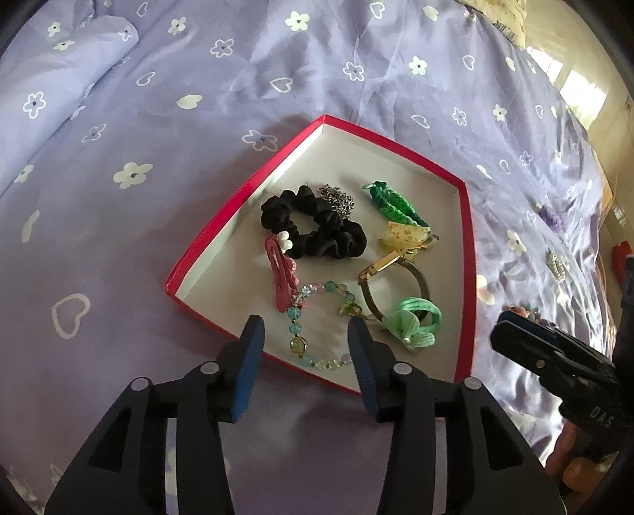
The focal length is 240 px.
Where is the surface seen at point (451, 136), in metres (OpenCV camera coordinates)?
(0.268, -0.229, 0.347)

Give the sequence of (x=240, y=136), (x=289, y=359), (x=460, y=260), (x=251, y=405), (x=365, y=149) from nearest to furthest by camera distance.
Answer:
(x=251, y=405)
(x=289, y=359)
(x=460, y=260)
(x=240, y=136)
(x=365, y=149)

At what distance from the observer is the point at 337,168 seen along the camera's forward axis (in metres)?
0.258

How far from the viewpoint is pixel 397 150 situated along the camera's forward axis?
11.01 inches

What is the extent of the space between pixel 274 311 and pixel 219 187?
12.1 cm

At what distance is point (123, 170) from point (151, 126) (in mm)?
83

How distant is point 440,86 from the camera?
13.64 inches

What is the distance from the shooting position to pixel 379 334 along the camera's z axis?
164 millimetres

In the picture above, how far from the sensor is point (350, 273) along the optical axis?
0.188 meters

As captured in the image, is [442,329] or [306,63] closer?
[442,329]

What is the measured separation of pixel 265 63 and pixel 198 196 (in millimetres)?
292

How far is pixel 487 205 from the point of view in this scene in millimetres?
285

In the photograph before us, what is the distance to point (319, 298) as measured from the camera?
0.170 m

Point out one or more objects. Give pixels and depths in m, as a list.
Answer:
- red box (470,277): 0.187 m

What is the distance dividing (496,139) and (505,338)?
0.543 meters

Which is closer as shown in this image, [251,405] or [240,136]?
[251,405]

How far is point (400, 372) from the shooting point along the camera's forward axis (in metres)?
0.073

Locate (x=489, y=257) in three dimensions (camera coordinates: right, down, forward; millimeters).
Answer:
(221, -4, 234)
